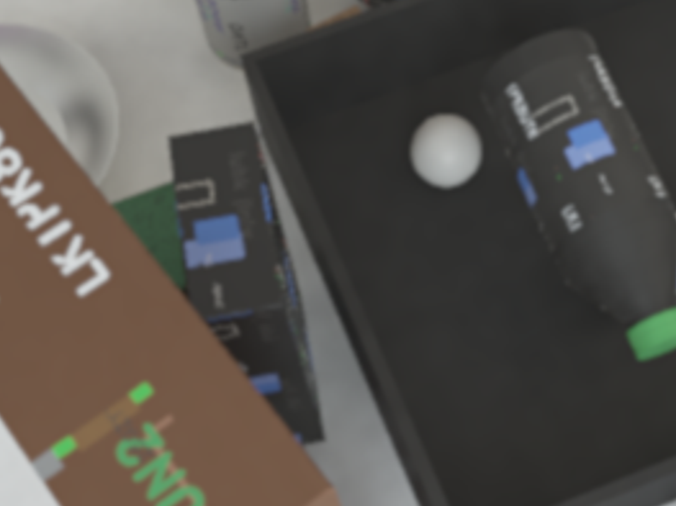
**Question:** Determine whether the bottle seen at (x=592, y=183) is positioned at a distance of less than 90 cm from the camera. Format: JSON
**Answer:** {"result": true}

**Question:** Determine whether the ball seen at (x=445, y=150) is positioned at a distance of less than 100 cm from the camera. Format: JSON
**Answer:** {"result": true}

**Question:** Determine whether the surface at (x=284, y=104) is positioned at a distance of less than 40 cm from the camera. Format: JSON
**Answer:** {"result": false}

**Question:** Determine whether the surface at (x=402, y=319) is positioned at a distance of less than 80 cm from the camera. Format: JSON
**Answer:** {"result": true}

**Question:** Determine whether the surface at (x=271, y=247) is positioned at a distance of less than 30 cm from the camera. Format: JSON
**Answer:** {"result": false}

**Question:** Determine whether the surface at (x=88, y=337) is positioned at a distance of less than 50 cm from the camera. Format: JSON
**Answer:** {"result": true}

